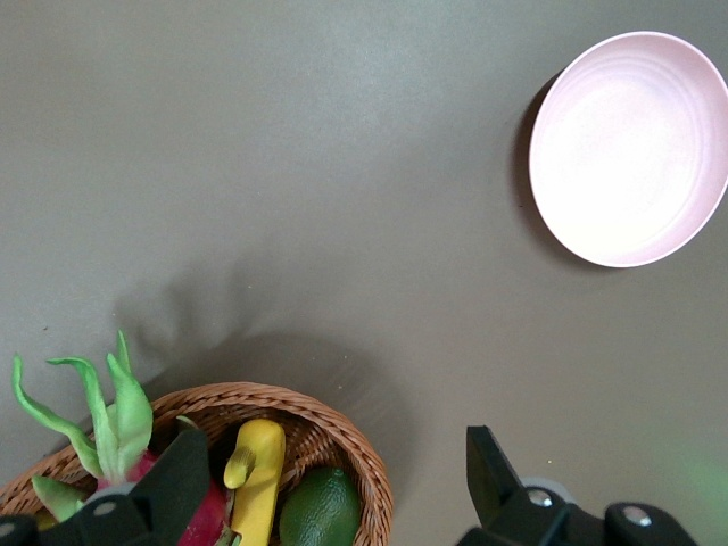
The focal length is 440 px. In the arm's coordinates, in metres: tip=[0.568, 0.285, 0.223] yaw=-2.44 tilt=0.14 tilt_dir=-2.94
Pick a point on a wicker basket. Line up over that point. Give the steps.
Wicker basket: pixel (339, 419)
Where the gripper would land: (320, 297)
Offset right in the image: about 0.010 m
Offset up in the image: about -0.079 m
Image right, in the arm's axes = (cos(yaw), sin(yaw)) = (cos(-2.44), sin(-2.44)) = (-0.764, -0.645)
Image up, in the arm's axes = (-sin(yaw), cos(yaw)) = (0.645, -0.764)
Move = offset right * image right + offset up * image up = 0.010 * (-0.764, -0.645) + (-0.079) * (0.645, -0.764) = (-0.059, 0.054) m
Target = tip + move = (0.568, 0.285) + (-0.059, 0.054) = (0.509, 0.339) m
Distance to move = sqrt((-0.059)^2 + 0.054^2) = 0.080 m
Lined up before the move (within 0.02 m)? 0.080 >= 0.02, so no
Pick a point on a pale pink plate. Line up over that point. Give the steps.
Pale pink plate: pixel (630, 148)
Where the gripper would land: (320, 297)
Offset right in the image: about 0.284 m
Offset up in the image: about 0.129 m
Image right, in the arm's axes = (cos(yaw), sin(yaw)) = (cos(-2.44), sin(-2.44)) = (-0.764, -0.645)
Image up, in the arm's axes = (-sin(yaw), cos(yaw)) = (0.645, -0.764)
Move = offset right * image right + offset up * image up = 0.284 * (-0.764, -0.645) + 0.129 * (0.645, -0.764) = (-0.134, -0.282) m
Target = tip + move = (0.568, 0.285) + (-0.134, -0.282) = (0.434, 0.003) m
Distance to move = sqrt((-0.134)^2 + (-0.282)^2) = 0.312 m
Lined up before the move (within 0.02 m)? 0.312 >= 0.02, so no
